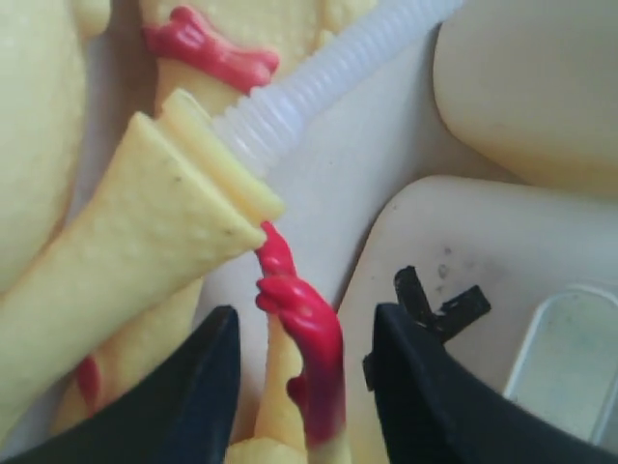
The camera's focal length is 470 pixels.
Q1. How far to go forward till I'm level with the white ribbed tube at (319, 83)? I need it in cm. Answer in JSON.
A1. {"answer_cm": 1.1}

